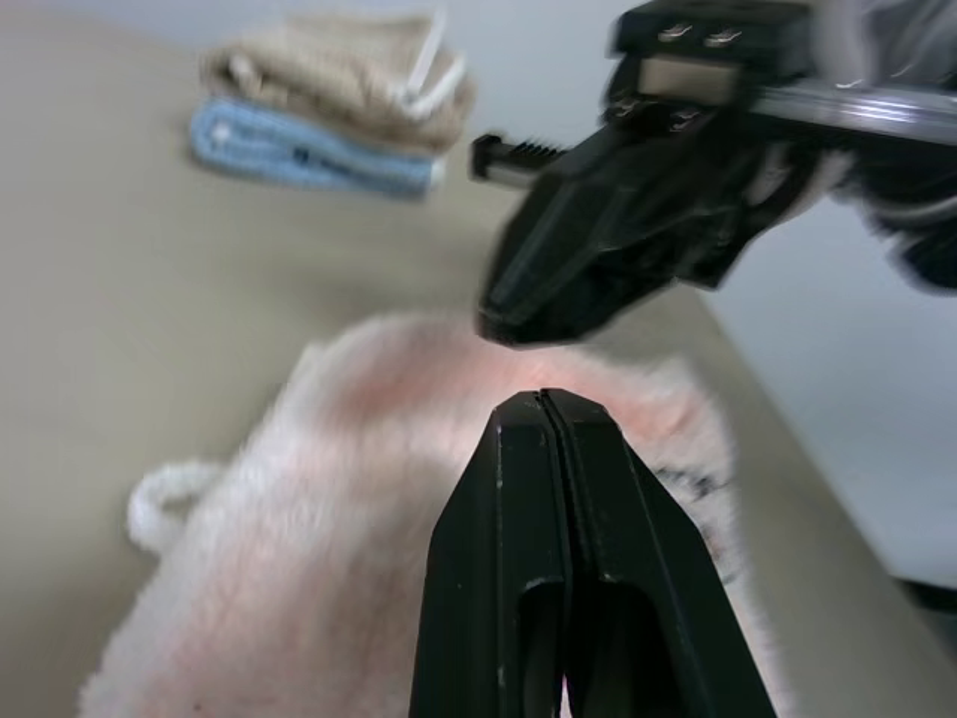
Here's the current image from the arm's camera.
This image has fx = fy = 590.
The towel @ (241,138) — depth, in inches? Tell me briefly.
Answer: The z-distance from the camera to the towel @ (241,138) is 13.0 in.
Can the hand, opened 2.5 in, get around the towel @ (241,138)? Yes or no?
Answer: yes
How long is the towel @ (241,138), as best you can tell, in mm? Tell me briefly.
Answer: The estimate for the length of the towel @ (241,138) is 140 mm.
